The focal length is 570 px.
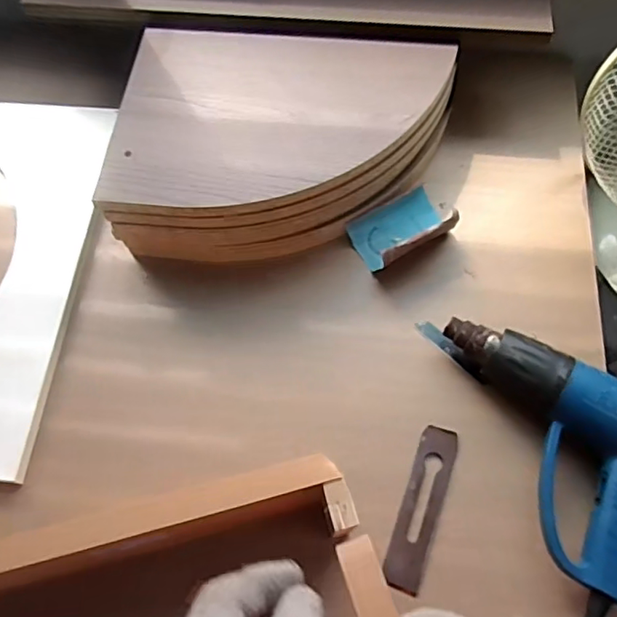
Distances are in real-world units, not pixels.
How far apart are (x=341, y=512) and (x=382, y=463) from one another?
174mm

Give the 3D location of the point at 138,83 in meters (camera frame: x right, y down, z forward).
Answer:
(-0.194, -0.257, 0.647)

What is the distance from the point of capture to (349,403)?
603 mm

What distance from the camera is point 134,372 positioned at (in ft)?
2.025

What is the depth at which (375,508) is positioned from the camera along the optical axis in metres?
0.559

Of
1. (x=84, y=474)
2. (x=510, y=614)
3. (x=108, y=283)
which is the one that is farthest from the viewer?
(x=108, y=283)

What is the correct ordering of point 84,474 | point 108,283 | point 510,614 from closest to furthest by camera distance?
point 510,614
point 84,474
point 108,283

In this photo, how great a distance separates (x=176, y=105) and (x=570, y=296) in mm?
498

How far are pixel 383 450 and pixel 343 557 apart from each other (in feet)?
0.788

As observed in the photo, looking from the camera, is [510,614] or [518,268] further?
[518,268]

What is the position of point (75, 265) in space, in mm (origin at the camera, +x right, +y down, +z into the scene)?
(-273, -50, 664)

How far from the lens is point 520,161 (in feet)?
2.392

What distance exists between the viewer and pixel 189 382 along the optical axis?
0.617 m

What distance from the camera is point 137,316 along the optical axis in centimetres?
64.1

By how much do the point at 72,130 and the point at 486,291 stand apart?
0.606 m

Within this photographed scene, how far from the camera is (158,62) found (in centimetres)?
65.6

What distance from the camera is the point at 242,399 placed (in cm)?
61.0

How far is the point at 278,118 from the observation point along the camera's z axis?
624 millimetres

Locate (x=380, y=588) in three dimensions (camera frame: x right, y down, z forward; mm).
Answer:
(43, 168, 339)

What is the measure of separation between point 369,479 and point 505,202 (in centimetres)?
37.9

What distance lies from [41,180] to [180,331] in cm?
27.4

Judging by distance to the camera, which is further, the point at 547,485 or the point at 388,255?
the point at 388,255
